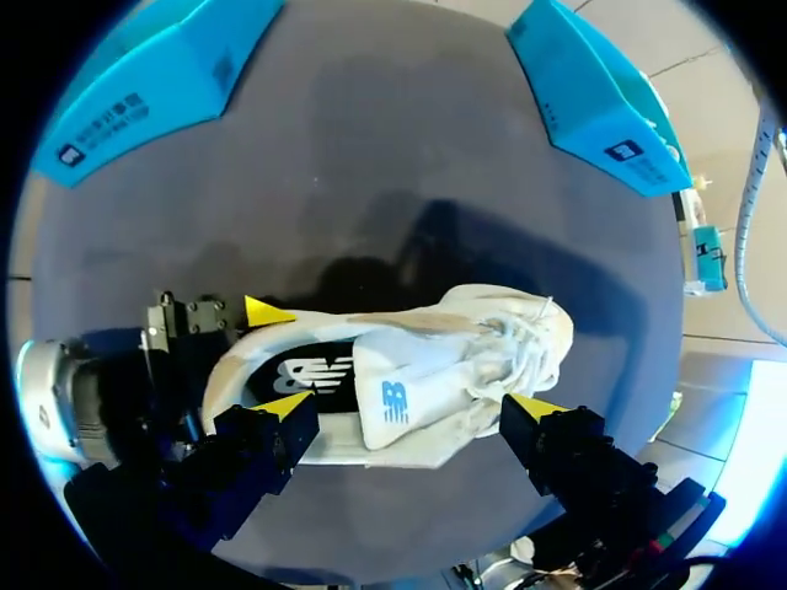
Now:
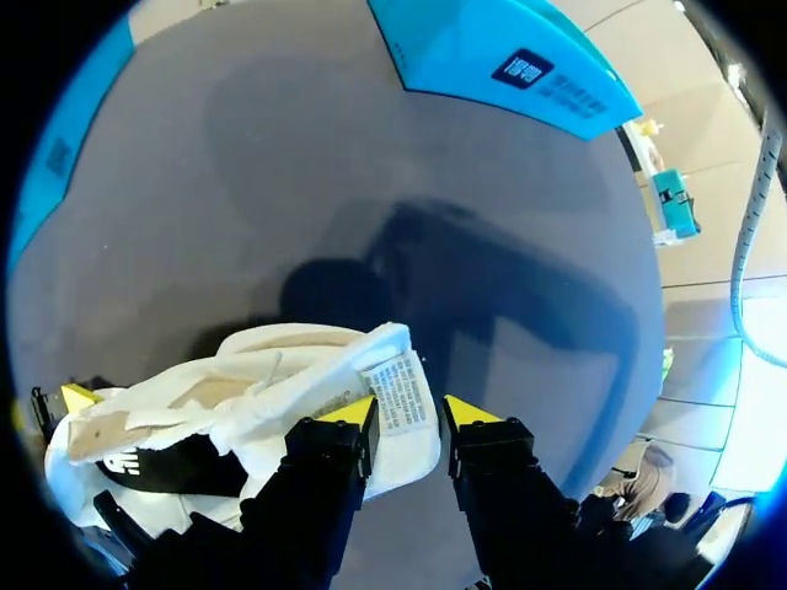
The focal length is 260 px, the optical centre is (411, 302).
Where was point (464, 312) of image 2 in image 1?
[571, 303]
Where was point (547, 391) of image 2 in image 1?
[600, 372]
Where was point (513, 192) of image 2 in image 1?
[602, 233]
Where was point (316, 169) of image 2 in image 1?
[510, 190]
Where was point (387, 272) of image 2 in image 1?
[542, 268]
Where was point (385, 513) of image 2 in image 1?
[498, 440]
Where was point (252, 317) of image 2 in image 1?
[468, 275]
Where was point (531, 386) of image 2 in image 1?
[593, 365]
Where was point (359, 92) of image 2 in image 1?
[528, 139]
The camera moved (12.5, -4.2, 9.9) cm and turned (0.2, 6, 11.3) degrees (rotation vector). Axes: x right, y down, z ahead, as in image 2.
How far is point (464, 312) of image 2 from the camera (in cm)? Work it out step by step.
Same point in image 1: (571, 303)
Lens distortion: too large to triangulate
Estimated depth ≈ 20.1 cm
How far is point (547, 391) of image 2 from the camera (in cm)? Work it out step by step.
Same point in image 1: (600, 372)
Lens distortion: too large to triangulate
Estimated depth ≈ 23.8 cm
